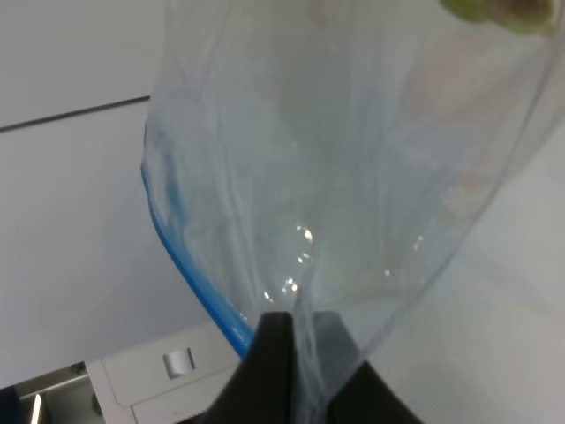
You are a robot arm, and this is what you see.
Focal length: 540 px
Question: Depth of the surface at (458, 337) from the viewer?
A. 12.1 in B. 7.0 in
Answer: A

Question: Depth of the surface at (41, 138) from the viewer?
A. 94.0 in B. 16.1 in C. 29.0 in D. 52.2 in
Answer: C

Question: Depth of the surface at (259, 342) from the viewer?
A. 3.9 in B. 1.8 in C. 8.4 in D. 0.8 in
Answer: A

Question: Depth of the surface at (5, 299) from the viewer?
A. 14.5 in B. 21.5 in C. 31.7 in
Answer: C

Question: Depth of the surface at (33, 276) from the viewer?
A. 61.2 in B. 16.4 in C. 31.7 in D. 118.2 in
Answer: C

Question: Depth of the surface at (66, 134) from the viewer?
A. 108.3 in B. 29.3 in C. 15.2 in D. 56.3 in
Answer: B

